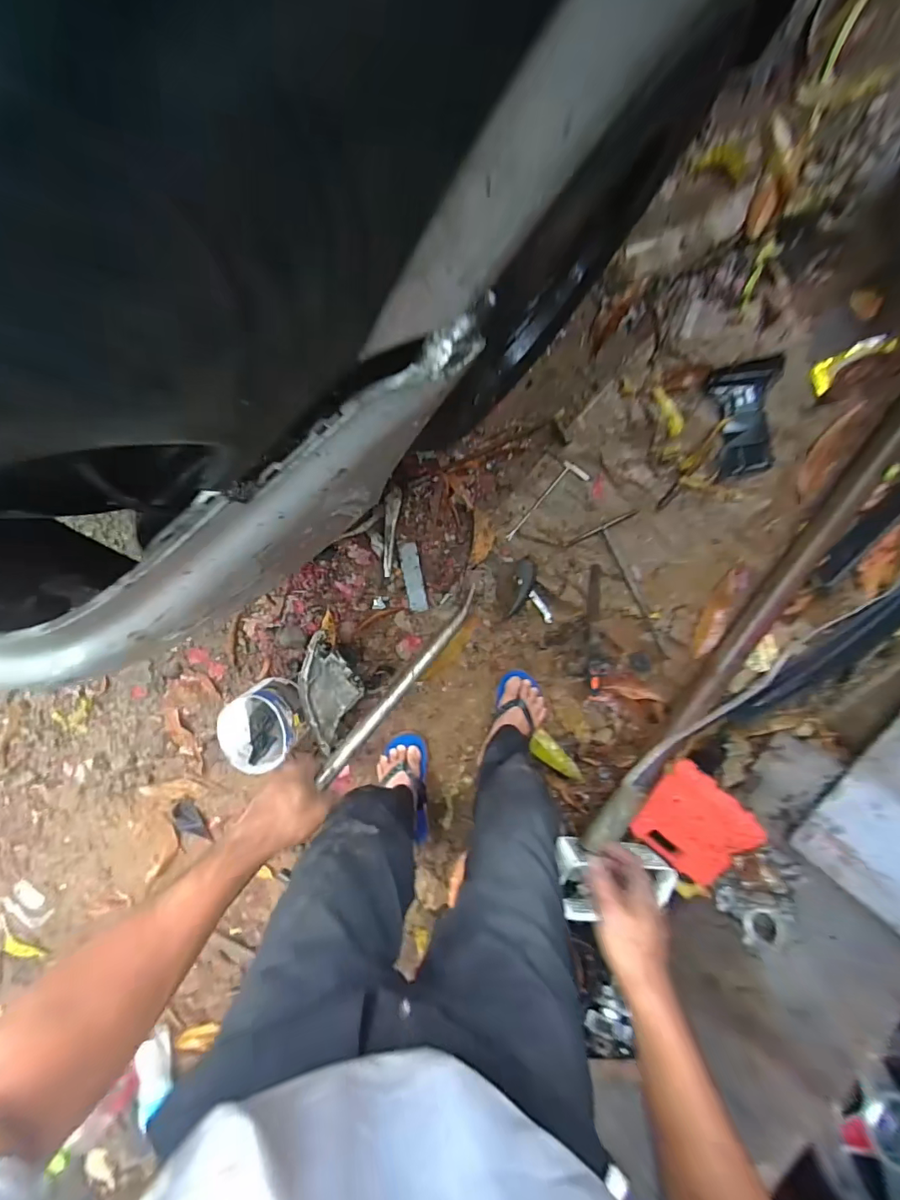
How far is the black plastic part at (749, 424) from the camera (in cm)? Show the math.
Edge pixels: (743, 361), (743, 477)
Actual size across the line of sight ≈ 23.3 cm
Apparent size = 477 - 361 = 116 px
Focal length ≈ 490 px
Distance = focal length · actual size / apparent size = 490 · 23.3 / 116 = 98.4 cm
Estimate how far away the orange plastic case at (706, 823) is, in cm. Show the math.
Edge pixels: (666, 772), (759, 848)
Actual size across the line of sight ≈ 25.6 cm
Apparent size = √((759 - 666)² + (848 - 772)²) = 120 px
Distance = focal length · actual size / apparent size = 490 · 25.6 / 120 = 104.5 cm
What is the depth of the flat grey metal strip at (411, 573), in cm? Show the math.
Edge pixels: (405, 542), (420, 612)
Actual size across the line of sight ≈ 15.9 cm
Apparent size = √((420 - 405)² + (612 - 542)²) = 72 px
Distance = focal length · actual size / apparent size = 490 · 15.9 / 72 = 108.2 cm
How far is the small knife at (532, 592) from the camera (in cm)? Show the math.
Edge pixels: (520, 559), (550, 624)
Actual size across the line of sight ≈ 15.4 cm
Apparent size = √((550 - 520)² + (624 - 559)²) = 72 px
Distance = focal length · actual size / apparent size = 490 · 15.4 / 72 = 104.8 cm
